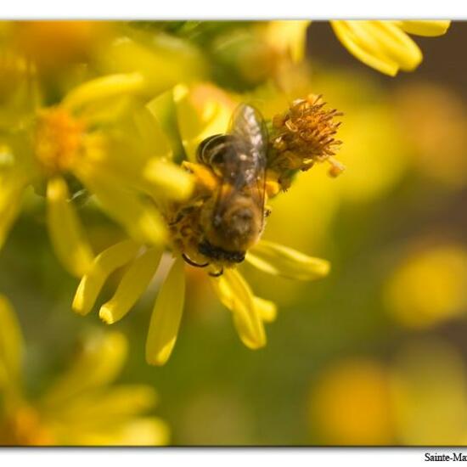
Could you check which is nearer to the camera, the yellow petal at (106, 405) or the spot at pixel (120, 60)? The spot at pixel (120, 60).
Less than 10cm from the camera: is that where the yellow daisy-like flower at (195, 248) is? No.
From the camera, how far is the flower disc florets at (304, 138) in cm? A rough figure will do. 13cm.
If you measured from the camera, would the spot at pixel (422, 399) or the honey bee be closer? The honey bee.
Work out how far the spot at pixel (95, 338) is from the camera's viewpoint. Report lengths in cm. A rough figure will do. 14cm.
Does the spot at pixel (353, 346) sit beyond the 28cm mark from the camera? No.
